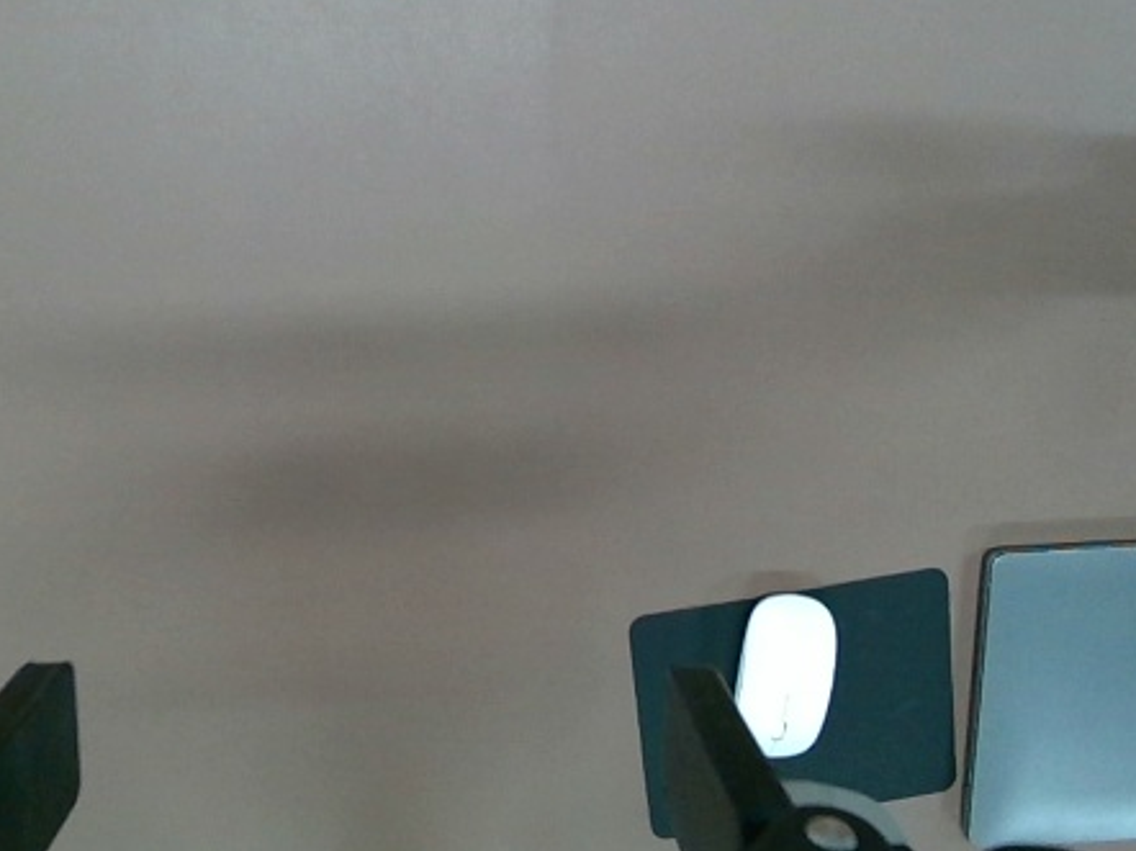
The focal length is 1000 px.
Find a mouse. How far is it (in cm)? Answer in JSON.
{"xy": [780, 677], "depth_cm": 62.6}
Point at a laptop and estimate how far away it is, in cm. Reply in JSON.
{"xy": [1111, 687], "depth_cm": 64.8}
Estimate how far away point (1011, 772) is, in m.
0.656
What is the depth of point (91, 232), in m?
0.563
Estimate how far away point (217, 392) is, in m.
0.584
